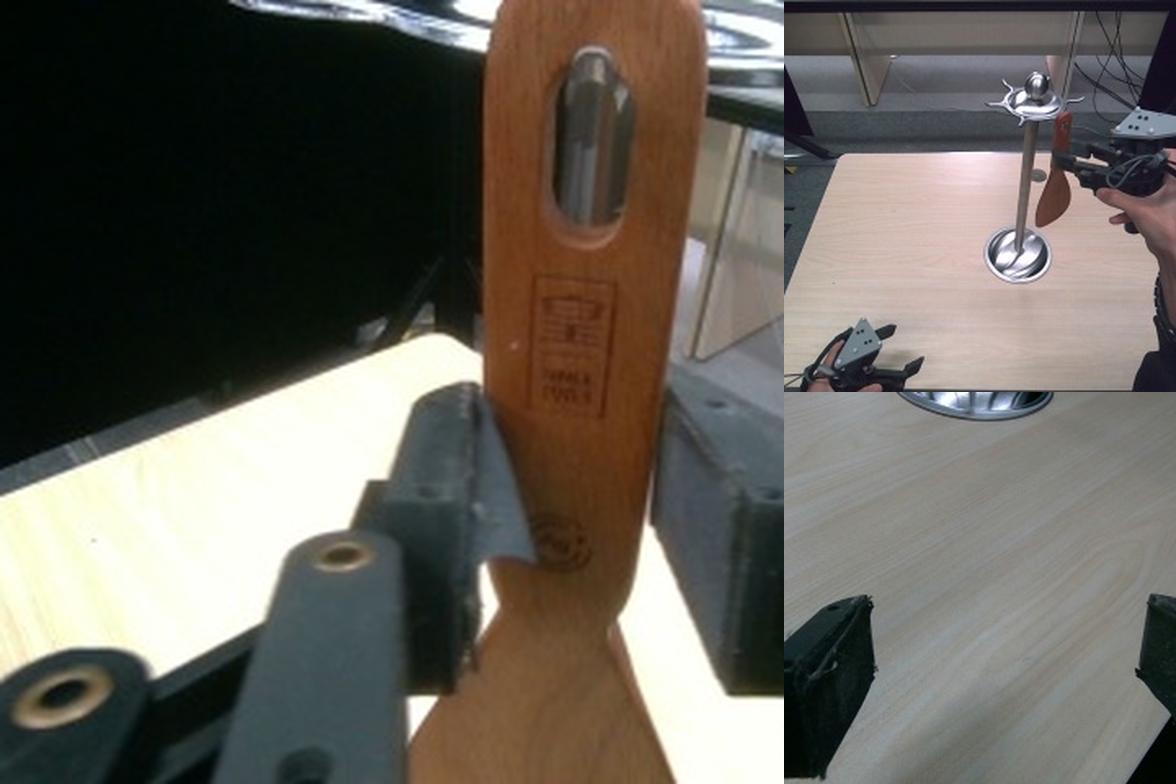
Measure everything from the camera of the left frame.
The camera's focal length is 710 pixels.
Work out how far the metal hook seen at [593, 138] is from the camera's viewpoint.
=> Roughly 8.4 cm.
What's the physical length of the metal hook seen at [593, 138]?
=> Roughly 2.1 cm.
